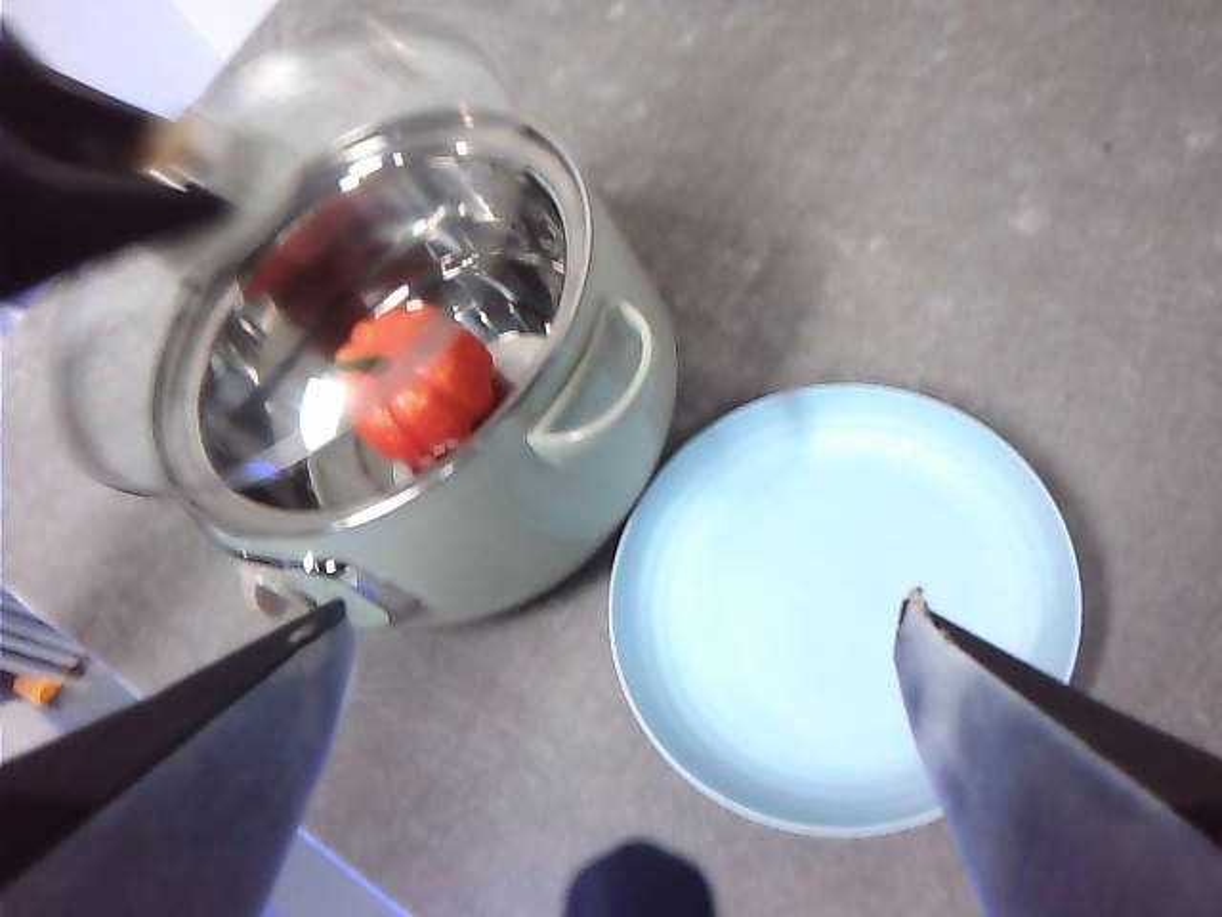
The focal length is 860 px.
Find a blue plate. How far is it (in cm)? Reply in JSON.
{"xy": [841, 602], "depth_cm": 39.1}
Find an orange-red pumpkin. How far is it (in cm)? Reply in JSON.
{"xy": [424, 388], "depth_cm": 40.1}
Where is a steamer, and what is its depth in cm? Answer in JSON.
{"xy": [556, 480], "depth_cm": 37.2}
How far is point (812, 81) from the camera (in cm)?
54.7
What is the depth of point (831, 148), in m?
0.517
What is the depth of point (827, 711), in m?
0.372
